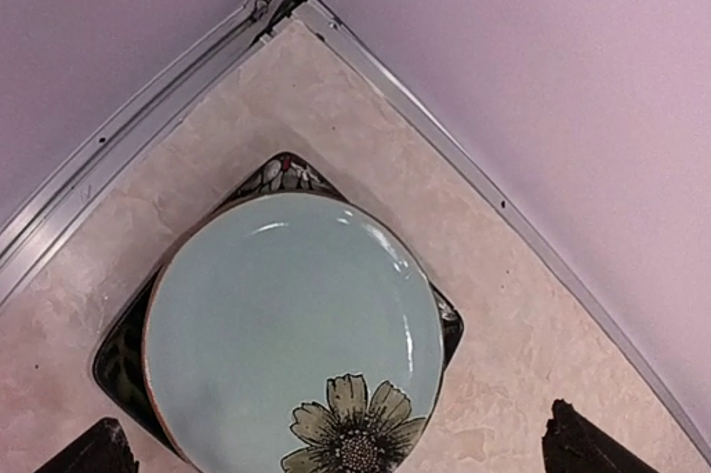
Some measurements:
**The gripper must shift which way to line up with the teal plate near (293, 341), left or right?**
left

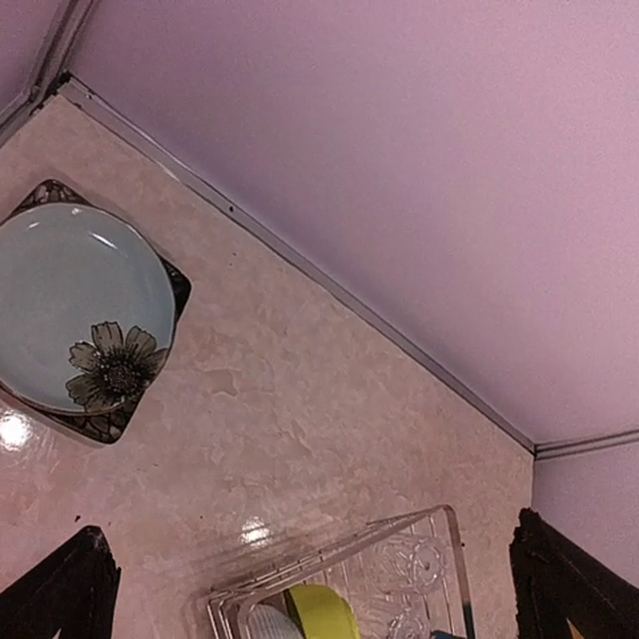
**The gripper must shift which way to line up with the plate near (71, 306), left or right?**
left

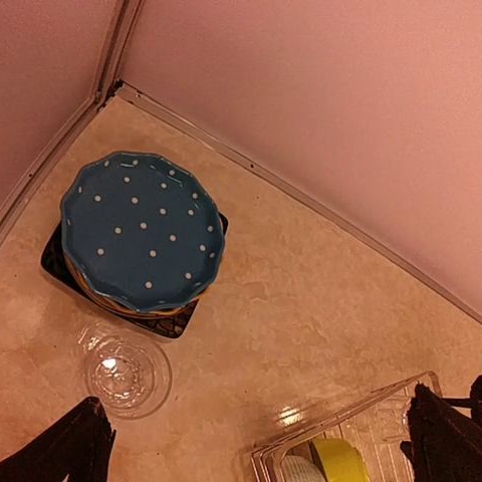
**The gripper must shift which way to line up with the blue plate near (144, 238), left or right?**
left

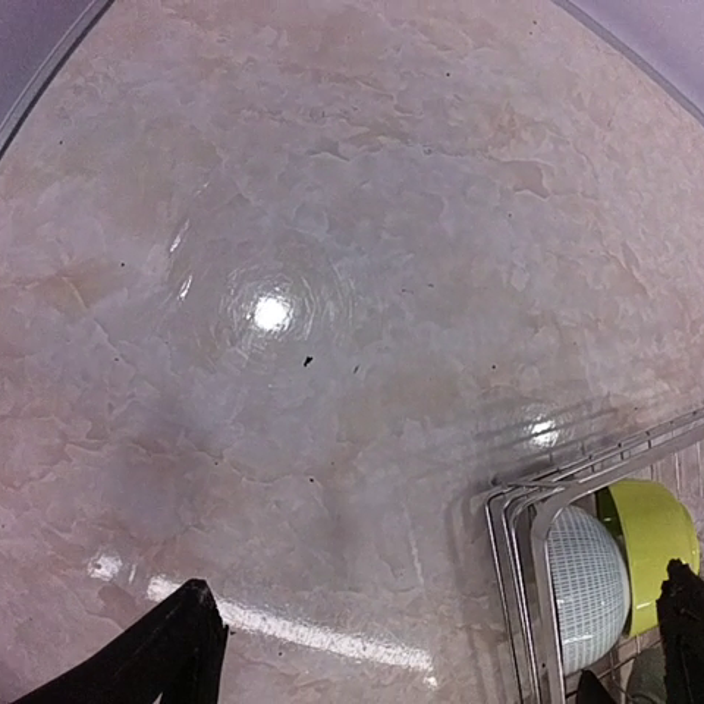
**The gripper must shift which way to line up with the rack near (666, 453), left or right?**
right

